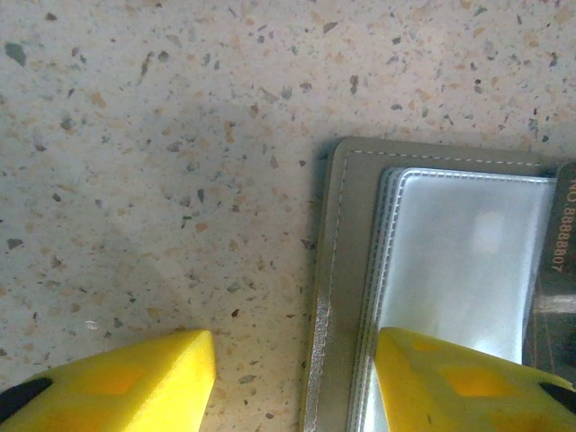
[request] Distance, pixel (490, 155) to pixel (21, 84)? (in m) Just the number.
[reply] 0.114
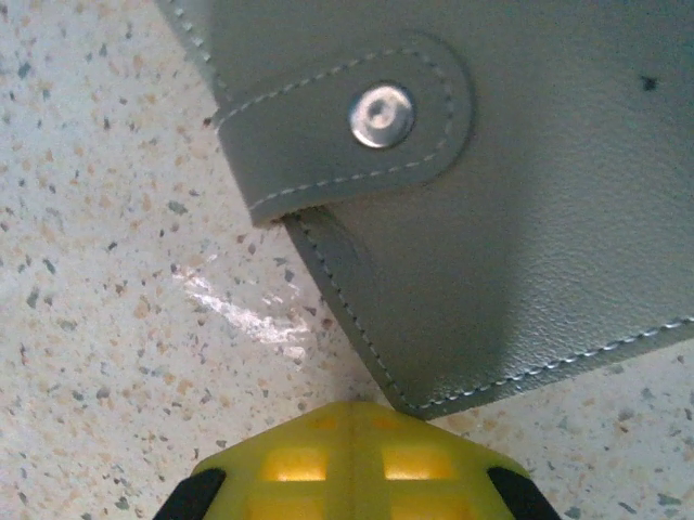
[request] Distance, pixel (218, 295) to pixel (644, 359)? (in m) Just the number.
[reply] 0.089
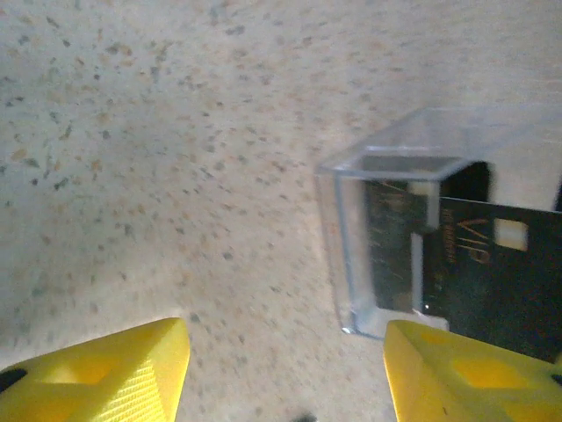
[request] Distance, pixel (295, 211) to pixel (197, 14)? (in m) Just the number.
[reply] 0.083
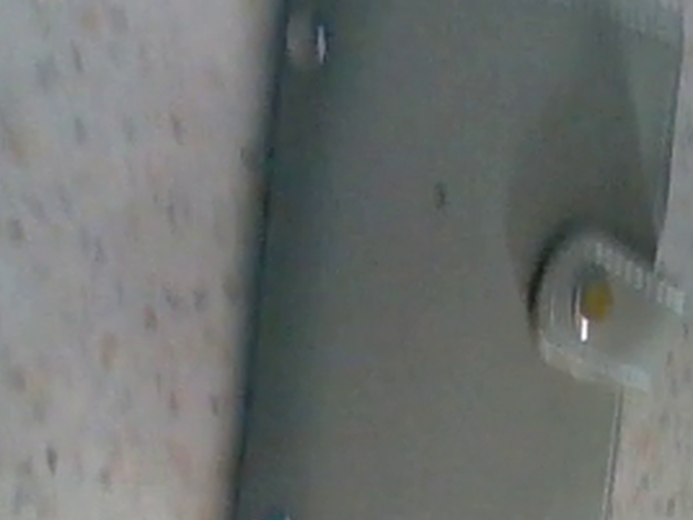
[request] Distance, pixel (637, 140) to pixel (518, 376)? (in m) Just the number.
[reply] 0.049
